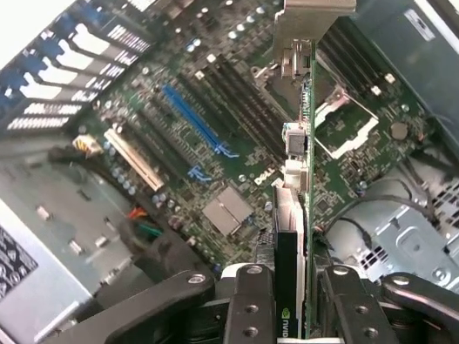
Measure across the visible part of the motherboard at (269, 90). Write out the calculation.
True size ≈ 31.3 cm
Edge pixels: (147, 200), (349, 19)
Size in the image = √((349 − 147)² + (200 − 19)²) = 271 px
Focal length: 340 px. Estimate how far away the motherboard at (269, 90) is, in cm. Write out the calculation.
Distance from the camera = focal length × true size ÷ size in the image = 340 × 31.3 ÷ 271 = 39.3 cm
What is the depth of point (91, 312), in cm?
25.7
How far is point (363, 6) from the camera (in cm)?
34.5
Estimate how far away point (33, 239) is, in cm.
25.5
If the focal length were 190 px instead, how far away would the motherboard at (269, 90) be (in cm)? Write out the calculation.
Distance from the camera = focal length × true size ÷ size in the image = 190 × 31.3 ÷ 271 = 21.9 cm
